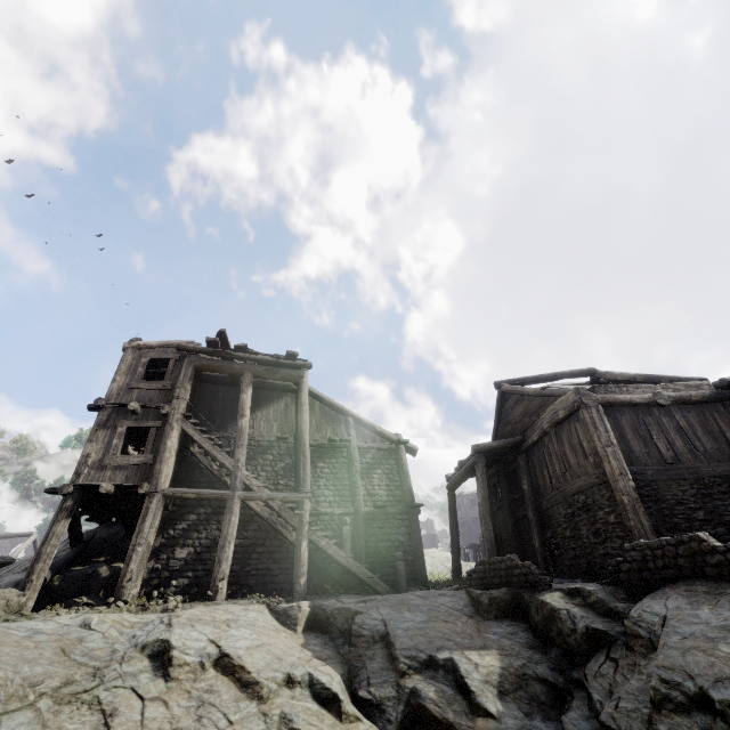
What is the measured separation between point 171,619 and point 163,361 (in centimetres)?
944

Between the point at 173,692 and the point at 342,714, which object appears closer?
the point at 173,692

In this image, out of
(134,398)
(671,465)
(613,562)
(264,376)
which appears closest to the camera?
(613,562)

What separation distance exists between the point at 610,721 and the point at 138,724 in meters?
6.97

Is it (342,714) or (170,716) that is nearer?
(170,716)

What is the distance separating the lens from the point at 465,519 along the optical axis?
1676 inches

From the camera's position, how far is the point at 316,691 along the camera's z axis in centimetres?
711

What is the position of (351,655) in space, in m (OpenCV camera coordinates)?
(-0.31, 6.92, 8.70)

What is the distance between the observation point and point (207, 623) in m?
7.70

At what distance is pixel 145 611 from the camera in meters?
8.61

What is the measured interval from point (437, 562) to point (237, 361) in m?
17.5

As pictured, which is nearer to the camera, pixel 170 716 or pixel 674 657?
pixel 674 657

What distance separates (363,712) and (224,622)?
3409 millimetres

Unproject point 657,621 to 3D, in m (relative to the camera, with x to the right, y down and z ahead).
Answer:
(4.85, 4.24, 6.05)

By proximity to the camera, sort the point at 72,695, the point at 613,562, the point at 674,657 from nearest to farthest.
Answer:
the point at 674,657, the point at 72,695, the point at 613,562

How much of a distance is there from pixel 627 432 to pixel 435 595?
7.79 metres

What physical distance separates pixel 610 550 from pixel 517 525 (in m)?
5.79

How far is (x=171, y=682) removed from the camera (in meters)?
6.27

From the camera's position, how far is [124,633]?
7094 millimetres

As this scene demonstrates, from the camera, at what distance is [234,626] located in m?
7.93

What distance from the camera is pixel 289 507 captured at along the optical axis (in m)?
12.5

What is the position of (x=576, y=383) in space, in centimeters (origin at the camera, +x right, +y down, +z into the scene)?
(842, 75, 1452)

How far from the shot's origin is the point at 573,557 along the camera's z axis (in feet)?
40.2
